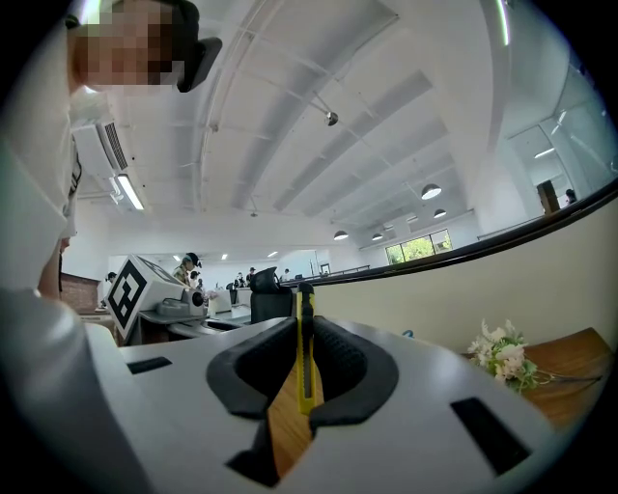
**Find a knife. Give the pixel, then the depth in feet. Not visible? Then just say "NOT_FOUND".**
(306,350), 0.3 ft

